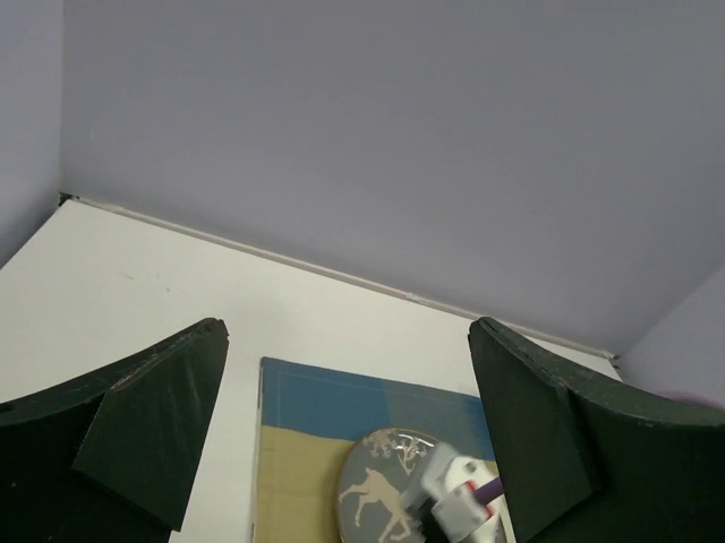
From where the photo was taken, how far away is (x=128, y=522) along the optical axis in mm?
90

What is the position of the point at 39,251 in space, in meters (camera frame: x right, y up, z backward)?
(-0.426, 0.034, -0.571)

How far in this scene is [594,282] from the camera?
0.89 meters

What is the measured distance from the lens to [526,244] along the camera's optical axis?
2.688 ft

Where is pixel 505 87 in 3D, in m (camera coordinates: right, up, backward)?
(0.203, 0.277, -0.640)

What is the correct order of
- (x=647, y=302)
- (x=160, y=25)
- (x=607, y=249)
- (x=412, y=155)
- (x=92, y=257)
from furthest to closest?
(x=647, y=302) > (x=607, y=249) > (x=412, y=155) > (x=92, y=257) > (x=160, y=25)

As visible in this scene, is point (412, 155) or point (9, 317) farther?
point (412, 155)

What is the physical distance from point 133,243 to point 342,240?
1.095ft

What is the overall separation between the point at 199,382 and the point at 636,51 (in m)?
0.74

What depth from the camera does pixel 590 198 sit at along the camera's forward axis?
0.77 metres

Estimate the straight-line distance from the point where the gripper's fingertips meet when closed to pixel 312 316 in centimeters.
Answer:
55.3

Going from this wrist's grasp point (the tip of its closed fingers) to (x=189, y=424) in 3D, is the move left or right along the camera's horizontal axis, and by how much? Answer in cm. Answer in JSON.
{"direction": "left", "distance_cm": 4.2}

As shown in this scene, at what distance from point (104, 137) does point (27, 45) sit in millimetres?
161

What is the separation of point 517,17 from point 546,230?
0.36 metres

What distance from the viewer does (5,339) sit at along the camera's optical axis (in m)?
0.46

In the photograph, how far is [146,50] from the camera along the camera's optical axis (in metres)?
0.58

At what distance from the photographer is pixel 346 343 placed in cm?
68.1

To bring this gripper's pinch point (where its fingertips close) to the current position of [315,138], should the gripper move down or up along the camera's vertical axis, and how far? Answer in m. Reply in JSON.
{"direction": "up", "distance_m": 0.228}

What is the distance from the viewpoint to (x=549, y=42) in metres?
0.60

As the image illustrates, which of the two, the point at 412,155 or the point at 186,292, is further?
the point at 412,155

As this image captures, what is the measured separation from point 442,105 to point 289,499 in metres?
0.56

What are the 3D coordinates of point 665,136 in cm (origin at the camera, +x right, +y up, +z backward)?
(48.0, 22.7, -70.1)

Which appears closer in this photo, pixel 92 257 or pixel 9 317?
pixel 9 317

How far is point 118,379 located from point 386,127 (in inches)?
24.84

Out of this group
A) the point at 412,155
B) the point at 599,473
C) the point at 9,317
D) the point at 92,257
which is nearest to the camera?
the point at 599,473

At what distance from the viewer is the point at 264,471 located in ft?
1.54

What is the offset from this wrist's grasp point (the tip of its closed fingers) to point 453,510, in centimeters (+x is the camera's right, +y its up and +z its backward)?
(4.6, -9.1, -5.3)
